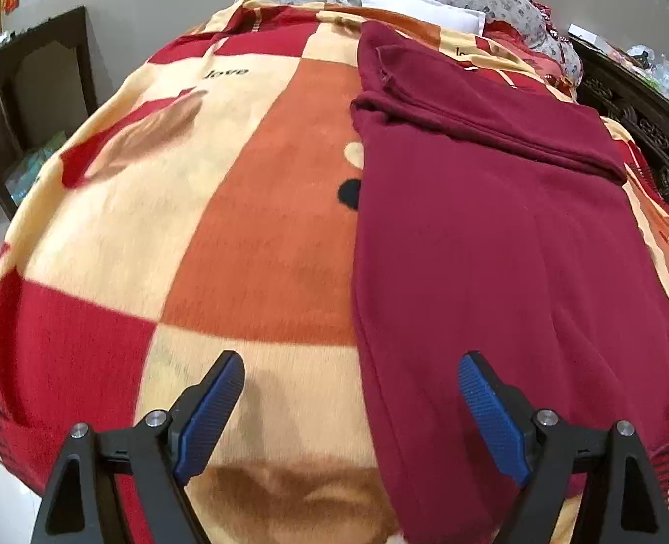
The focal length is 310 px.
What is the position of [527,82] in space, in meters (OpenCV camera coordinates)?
(0.385, -0.387, 0.435)

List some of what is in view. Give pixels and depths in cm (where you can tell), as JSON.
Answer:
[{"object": "dark wooden table", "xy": [39, 38]}, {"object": "white pillow", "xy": [423, 11]}, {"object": "dark red garment", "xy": [493, 244], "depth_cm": 18.3}]

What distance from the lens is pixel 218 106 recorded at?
22.7 centimetres

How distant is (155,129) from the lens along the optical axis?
20.0 cm

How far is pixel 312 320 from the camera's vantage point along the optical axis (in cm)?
15.0

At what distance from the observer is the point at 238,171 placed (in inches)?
7.66

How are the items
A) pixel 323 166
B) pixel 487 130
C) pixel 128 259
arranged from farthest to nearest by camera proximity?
pixel 487 130, pixel 323 166, pixel 128 259

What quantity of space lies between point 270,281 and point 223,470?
9.7 cm

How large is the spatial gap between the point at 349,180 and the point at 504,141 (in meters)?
0.187

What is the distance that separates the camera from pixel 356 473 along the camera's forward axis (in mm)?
110

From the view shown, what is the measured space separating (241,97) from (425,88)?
0.190m

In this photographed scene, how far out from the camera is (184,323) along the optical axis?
136mm

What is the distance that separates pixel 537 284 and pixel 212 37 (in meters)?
0.519

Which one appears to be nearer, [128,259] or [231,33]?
[128,259]

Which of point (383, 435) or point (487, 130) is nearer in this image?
point (383, 435)

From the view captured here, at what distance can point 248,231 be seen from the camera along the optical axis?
0.171 meters

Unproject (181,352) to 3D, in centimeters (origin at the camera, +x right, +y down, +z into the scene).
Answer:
(-7.3, 3.8, 12.8)

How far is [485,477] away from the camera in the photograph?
0.101 meters
